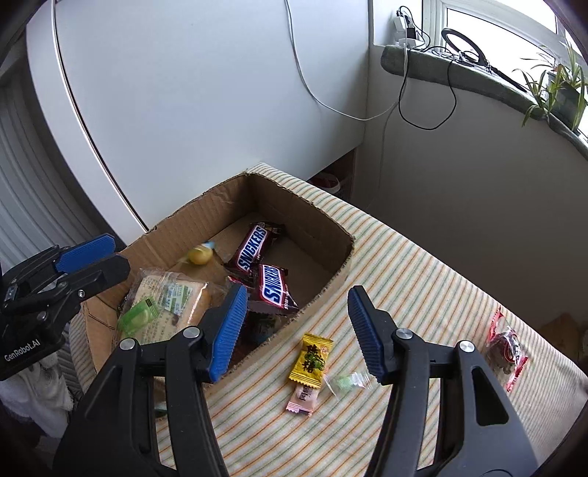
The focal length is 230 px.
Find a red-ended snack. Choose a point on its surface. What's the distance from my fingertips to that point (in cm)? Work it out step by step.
Where the fingertips would meet: pixel (296, 294), depth ≈ 12.9 cm
Red-ended snack: pixel (262, 234), depth ≈ 24.6 cm
Ahead = object depth - fingertip depth = 24.6 - 12.9 = 11.7 cm
Right of the fingertips ≈ -3.7 cm
Down from the fingertips ≈ -3.4 cm
Total distance = sqrt(ahead^2 + right^2 + down^2) = sqrt(11.7^2 + (-3.7)^2 + (-3.4)^2) = 12.7 cm
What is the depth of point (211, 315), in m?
0.088
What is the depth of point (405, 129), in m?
0.502
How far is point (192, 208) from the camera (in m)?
0.239
